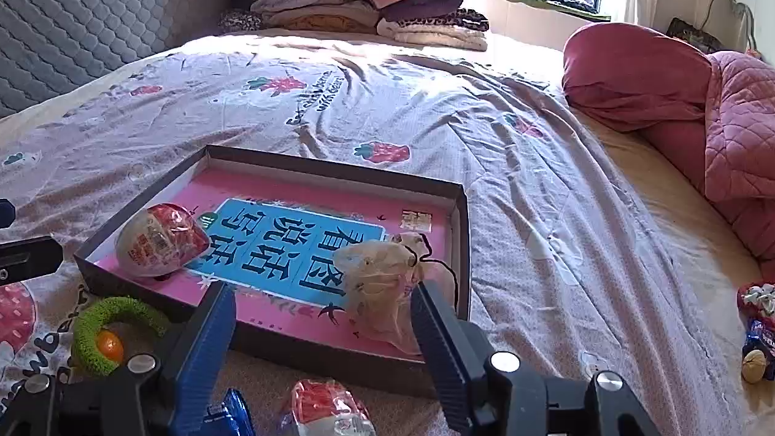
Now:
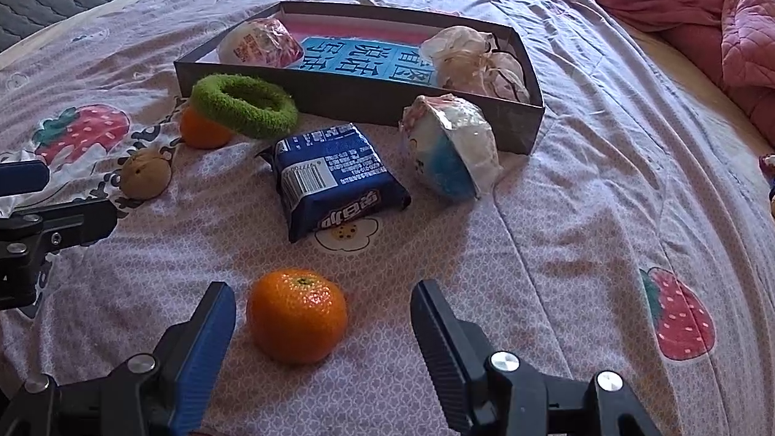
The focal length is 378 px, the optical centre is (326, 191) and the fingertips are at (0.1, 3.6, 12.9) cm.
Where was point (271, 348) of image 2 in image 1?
out of view
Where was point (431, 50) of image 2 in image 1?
[345, 265]
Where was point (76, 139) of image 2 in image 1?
out of view
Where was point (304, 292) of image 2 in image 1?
out of view
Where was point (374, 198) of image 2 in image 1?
out of view
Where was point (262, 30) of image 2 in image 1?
[157, 230]
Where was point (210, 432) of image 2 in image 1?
out of view
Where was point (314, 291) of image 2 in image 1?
out of view
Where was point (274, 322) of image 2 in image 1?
out of view
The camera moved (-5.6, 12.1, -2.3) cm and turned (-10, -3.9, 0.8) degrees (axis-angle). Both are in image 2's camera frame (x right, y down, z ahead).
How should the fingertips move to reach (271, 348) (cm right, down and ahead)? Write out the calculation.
Same point in image 1: out of view, so can't triangulate
Depth by eye ≈ 13.7 cm
Right of the camera ≈ -2.1 cm
Down from the camera ≈ 6.1 cm
From the fingertips = (right, down, depth) - fingertips = (-2.1, 6.1, 13.7) - (0.1, 3.6, 12.9) = (-2.2, 2.5, 0.8) cm
Would the fingertips close on that exact spot? no
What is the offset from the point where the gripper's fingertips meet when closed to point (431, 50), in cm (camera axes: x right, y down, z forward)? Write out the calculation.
Same point in image 1: (345, 265)
Lens distortion: too large to triangulate
Depth by eye ≈ 28.6 cm
Right of the camera ≈ 8.6 cm
Down from the camera ≈ -11.6 cm
From the fingertips = (right, down, depth) - fingertips = (8.6, -11.6, 28.6) - (0.1, 3.6, 12.9) = (8.5, -15.2, 15.7) cm
Would the fingertips close on that exact spot? no
